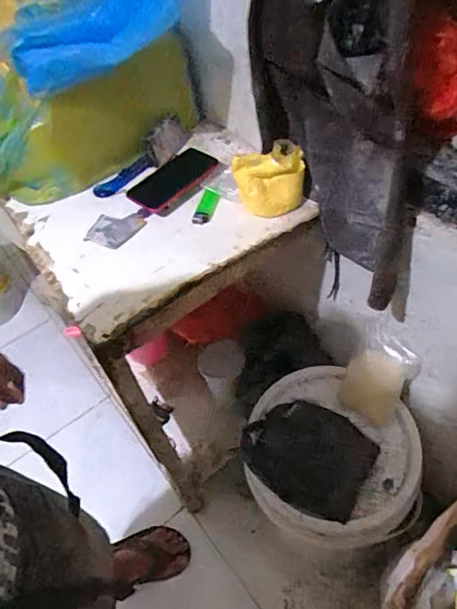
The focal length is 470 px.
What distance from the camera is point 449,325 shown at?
0.670 metres

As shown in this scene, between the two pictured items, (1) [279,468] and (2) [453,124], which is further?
(1) [279,468]

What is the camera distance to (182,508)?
1.148 meters

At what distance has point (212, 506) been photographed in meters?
1.123

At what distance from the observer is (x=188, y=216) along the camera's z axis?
0.736 metres

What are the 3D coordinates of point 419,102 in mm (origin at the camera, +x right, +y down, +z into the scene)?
(239, -253, 569)

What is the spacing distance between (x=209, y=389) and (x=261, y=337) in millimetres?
188

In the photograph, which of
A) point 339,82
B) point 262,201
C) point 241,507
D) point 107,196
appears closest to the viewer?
point 339,82

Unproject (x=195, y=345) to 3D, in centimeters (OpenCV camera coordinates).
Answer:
(-7.7, 9.8, 111.4)

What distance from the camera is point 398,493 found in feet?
2.525

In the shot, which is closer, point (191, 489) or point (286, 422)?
point (286, 422)

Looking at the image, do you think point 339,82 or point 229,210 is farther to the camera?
point 229,210

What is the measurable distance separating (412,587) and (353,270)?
1.537 feet

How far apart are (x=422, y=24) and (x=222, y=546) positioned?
108.4cm

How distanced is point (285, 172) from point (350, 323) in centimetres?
33.1

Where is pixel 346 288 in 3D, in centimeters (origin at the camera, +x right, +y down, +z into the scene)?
(21.3, -2.8, 82.8)

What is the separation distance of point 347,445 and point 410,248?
1.234 ft

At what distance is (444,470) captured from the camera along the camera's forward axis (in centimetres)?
89.5

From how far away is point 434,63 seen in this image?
0.542 meters

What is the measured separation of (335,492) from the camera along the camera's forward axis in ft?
2.503

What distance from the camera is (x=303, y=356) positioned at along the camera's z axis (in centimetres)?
100.4

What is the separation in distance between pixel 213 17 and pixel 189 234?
0.338 metres

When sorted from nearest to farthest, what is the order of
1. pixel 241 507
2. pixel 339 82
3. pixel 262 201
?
pixel 339 82 → pixel 262 201 → pixel 241 507
